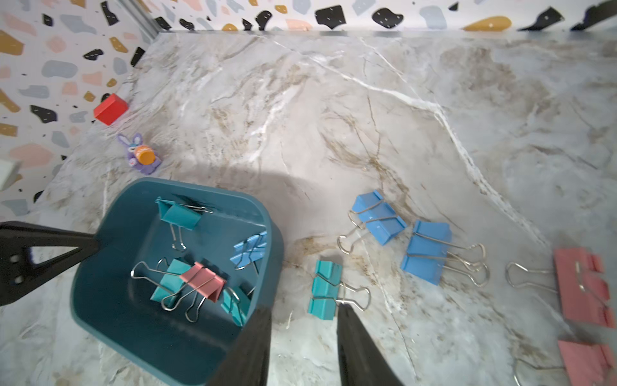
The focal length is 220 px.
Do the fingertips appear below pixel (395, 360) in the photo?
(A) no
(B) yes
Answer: (A) no
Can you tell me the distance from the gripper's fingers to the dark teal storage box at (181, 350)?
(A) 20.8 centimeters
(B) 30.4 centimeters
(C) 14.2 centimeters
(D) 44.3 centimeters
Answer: (A) 20.8 centimeters
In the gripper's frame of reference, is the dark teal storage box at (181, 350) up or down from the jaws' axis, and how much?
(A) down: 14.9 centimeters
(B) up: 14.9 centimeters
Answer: (A) down: 14.9 centimeters
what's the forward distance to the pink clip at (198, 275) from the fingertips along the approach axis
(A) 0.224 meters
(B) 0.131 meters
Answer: (B) 0.131 meters
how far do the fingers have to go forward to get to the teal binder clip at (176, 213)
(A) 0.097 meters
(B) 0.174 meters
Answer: (B) 0.174 meters
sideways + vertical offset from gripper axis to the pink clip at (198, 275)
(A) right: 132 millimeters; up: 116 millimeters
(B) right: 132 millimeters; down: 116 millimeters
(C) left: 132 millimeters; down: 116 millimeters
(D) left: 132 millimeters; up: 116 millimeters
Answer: (C) left: 132 millimeters; down: 116 millimeters
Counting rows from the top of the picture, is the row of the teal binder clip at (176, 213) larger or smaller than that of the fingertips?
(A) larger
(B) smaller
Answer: (B) smaller
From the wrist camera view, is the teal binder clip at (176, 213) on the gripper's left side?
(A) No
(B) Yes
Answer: (B) Yes
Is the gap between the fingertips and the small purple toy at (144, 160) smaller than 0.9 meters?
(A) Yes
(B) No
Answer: (A) Yes
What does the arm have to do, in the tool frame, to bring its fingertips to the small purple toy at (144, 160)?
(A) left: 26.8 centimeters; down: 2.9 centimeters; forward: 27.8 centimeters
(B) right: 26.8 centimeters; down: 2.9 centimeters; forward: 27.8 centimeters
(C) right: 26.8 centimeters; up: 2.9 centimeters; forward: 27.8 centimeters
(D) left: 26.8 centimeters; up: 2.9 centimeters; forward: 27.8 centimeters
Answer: (A) left: 26.8 centimeters; down: 2.9 centimeters; forward: 27.8 centimeters
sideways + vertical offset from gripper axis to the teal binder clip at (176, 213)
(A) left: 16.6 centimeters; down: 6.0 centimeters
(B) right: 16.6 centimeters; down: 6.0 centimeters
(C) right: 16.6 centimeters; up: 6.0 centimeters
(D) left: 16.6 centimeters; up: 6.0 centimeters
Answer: (A) left: 16.6 centimeters; down: 6.0 centimeters
